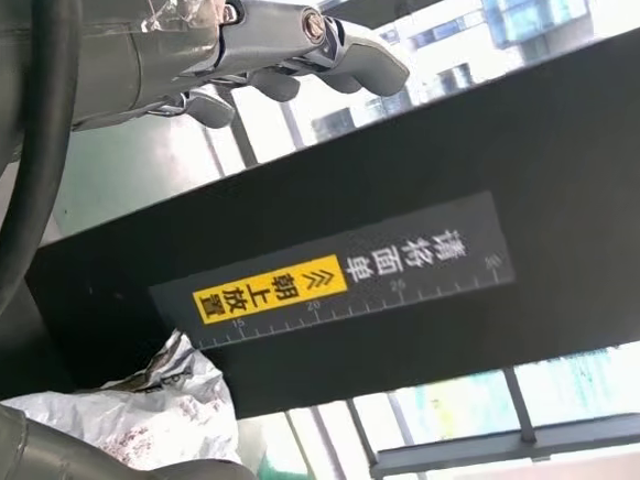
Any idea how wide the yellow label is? Approximately 21 mm
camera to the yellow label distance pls Approximately 263 mm
